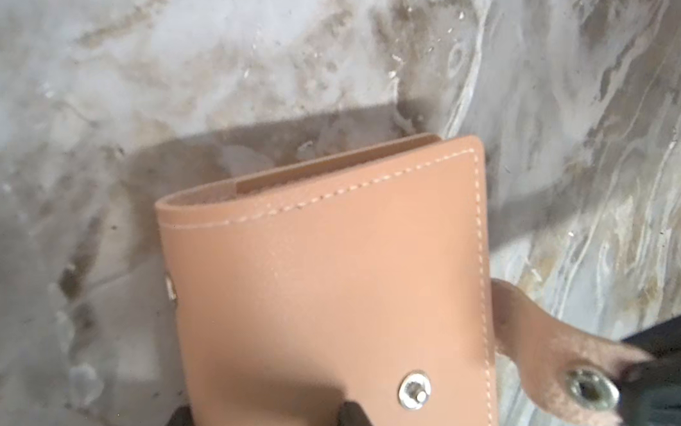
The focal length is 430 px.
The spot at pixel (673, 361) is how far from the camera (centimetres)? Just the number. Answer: 9.5
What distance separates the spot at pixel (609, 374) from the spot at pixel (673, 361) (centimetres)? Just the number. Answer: 1.1
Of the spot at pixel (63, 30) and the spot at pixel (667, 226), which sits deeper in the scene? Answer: spot at pixel (667, 226)
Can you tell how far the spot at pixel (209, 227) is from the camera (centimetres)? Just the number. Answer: 7.5
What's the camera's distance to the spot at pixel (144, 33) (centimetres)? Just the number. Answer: 7.7
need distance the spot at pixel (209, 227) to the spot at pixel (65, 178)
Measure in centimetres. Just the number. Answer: 3.0
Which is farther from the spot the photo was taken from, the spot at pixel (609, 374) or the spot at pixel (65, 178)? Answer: spot at pixel (609, 374)
